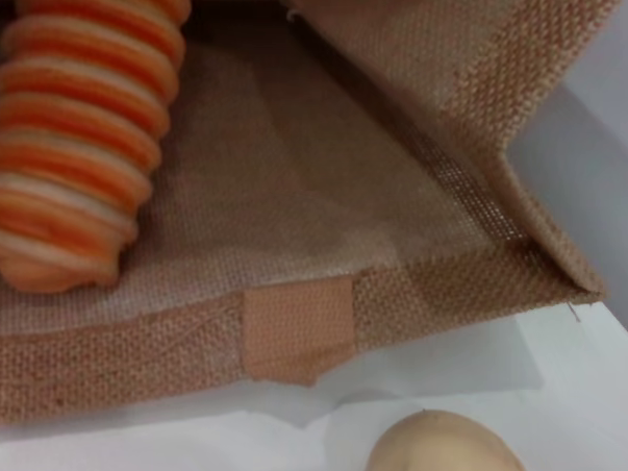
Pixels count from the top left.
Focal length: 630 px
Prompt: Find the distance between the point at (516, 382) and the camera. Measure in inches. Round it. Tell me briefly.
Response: 9 inches.

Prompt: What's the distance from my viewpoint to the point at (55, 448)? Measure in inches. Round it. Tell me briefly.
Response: I'd say 7 inches.

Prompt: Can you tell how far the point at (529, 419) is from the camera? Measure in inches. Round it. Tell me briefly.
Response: About 8 inches from the camera.

